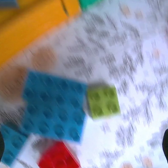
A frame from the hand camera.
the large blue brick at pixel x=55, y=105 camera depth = 6.6 inches.
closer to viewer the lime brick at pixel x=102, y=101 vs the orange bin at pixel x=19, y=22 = The orange bin.
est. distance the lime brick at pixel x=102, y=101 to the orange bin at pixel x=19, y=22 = 4.4 inches.
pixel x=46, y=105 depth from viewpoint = 6.6 inches.
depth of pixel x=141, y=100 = 8.0 inches.
